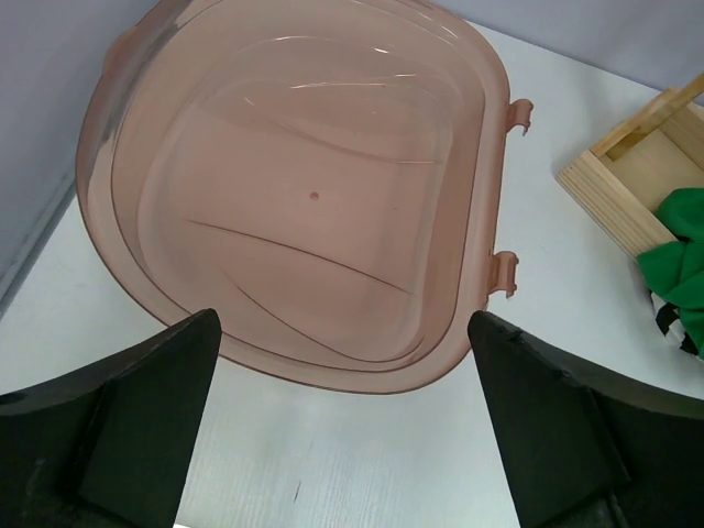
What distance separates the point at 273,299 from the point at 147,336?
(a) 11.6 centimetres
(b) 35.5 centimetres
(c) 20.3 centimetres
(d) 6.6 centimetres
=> a
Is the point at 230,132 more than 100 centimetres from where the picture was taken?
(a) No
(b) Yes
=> a
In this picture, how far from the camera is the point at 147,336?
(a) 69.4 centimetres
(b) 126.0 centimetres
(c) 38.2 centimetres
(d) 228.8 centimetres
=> c
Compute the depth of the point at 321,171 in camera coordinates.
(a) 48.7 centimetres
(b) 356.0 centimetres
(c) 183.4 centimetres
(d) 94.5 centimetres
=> a
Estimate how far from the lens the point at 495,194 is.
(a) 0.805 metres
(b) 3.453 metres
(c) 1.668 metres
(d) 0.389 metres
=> d
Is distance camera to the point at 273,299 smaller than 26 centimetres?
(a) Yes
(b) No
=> b
